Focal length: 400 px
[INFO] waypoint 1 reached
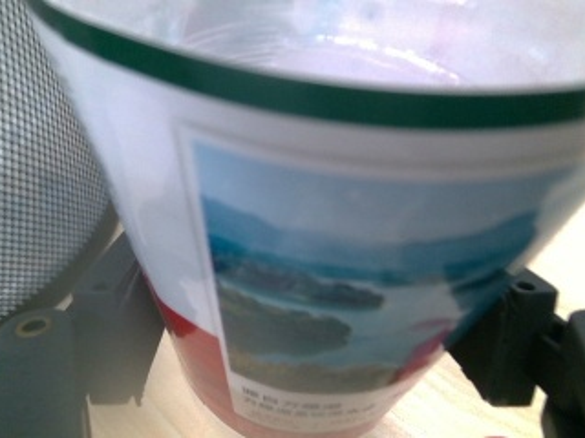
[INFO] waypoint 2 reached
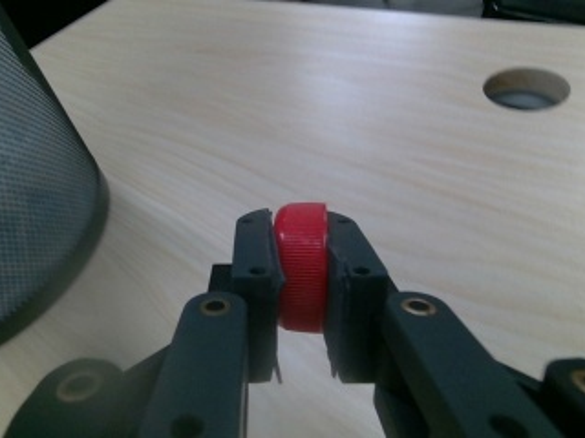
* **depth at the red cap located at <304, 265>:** 4 inches
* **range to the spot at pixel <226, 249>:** 9 inches
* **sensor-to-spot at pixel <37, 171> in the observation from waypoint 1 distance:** 7 inches
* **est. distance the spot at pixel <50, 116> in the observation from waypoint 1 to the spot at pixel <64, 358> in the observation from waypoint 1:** 6 inches
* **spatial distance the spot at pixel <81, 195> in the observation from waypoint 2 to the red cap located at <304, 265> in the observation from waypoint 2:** 8 inches
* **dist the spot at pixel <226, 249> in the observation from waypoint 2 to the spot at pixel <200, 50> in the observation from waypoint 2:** 10 inches
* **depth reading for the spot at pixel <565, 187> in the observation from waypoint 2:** 9 inches
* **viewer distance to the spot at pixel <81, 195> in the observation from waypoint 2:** 10 inches
